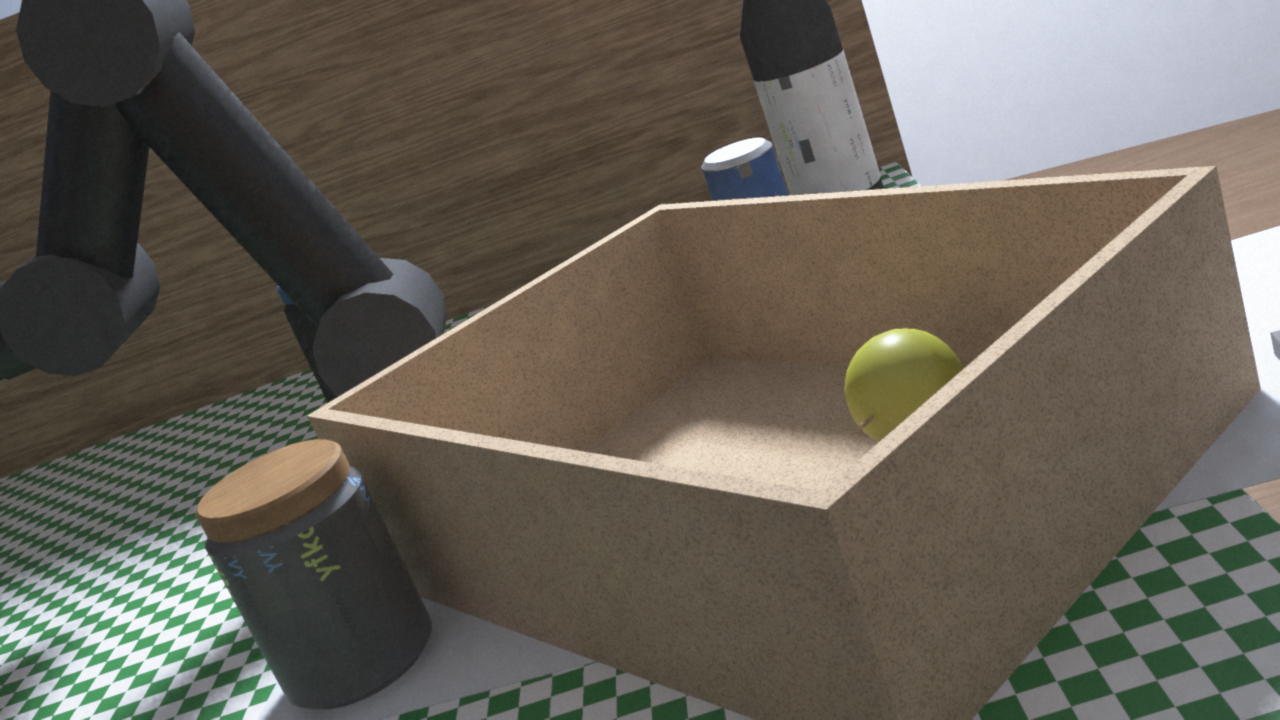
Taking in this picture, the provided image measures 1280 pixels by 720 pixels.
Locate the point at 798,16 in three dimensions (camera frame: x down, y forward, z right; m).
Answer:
(-0.268, 1.005, 0.124)

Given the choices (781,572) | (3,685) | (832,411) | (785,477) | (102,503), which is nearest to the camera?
(781,572)

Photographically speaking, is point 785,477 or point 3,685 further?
point 3,685

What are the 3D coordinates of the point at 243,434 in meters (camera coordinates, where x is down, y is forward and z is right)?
(0.068, 1.182, -0.364)

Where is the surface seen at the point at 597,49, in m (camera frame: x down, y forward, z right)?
(-0.291, 1.205, -0.040)

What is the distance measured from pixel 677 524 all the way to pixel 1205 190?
0.982 feet

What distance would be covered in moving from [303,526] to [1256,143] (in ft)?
8.48

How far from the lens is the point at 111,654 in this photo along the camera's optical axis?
2.752 ft

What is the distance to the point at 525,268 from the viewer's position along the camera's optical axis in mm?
1277

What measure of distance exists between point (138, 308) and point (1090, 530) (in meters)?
0.67

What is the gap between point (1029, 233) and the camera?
68.6 cm

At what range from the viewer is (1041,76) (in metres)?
2.94

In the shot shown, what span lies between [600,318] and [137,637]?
37.1cm

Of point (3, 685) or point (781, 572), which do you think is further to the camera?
point (3, 685)

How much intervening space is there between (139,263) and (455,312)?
39.7 cm

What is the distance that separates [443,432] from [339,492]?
0.07 m

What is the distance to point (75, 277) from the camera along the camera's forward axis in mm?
869

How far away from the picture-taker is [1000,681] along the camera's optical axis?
1.675 ft

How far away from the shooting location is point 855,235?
777 mm

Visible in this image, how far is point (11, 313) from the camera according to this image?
2.864 feet

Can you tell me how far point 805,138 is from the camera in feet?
3.40

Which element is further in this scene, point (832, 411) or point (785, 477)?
point (832, 411)

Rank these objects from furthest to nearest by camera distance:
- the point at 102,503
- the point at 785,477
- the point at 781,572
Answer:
the point at 102,503 > the point at 785,477 > the point at 781,572
